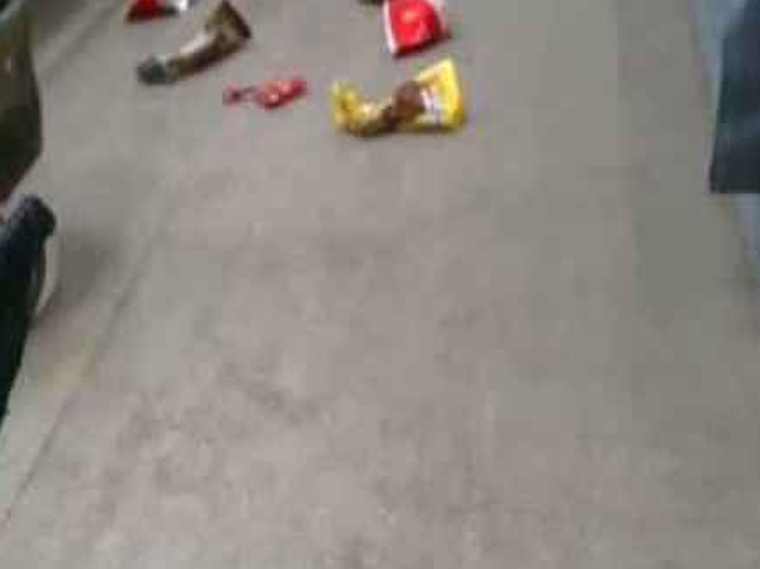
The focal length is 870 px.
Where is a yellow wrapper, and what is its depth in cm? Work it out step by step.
Pixel: (429, 103)
Opposite edges: (332, 118), (461, 92)
Size in the image = sqrt((461 - 332)^2 + (118 - 92)^2) = 132 px
True size: about 18.0 cm
Distance from the camera = focal length * true size / size in the image = 870 * 18.0 / 132 = 118.6 cm
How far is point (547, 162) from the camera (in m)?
1.084
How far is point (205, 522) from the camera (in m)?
0.711
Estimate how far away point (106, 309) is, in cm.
95.5
